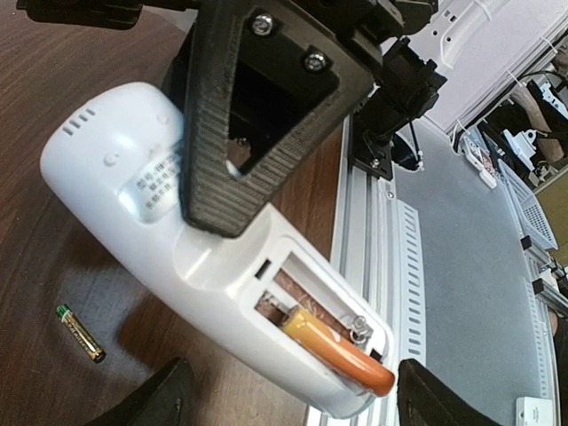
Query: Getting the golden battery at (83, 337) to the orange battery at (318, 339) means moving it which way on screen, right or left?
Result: right
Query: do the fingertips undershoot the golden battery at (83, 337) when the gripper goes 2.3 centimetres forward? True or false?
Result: true
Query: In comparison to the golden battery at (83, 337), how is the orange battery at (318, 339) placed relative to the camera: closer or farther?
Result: closer
